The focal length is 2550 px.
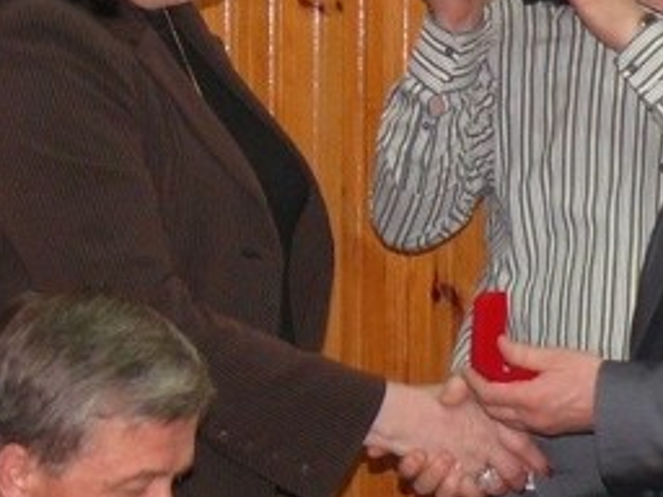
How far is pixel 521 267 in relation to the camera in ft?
10.5

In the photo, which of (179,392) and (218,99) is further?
(218,99)

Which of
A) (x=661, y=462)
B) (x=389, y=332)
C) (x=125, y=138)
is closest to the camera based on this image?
(x=661, y=462)

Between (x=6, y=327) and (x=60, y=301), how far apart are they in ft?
0.22

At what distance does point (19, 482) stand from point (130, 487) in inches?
4.2

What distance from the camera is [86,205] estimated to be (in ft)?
8.94

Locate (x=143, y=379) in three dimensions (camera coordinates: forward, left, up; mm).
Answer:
(2441, 179, -125)

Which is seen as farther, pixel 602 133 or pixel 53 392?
pixel 602 133

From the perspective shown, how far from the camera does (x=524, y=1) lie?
3251 mm

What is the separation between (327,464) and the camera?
111 inches

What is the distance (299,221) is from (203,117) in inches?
8.2

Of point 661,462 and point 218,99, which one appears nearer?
point 661,462

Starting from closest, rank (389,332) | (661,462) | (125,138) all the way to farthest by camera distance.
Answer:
(661,462) < (125,138) < (389,332)

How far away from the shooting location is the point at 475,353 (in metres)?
2.74

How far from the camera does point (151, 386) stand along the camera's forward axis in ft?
8.01

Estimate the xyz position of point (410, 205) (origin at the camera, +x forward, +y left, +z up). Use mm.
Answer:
(3385, -105, 57)

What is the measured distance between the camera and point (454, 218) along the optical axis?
3412mm

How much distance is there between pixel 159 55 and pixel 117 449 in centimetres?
59

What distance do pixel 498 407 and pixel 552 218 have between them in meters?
0.70

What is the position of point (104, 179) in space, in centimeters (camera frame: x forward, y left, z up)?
(274, 24, 7)

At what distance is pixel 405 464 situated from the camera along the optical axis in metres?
2.88

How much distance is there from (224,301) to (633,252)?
22.2 inches

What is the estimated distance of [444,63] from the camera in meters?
3.25
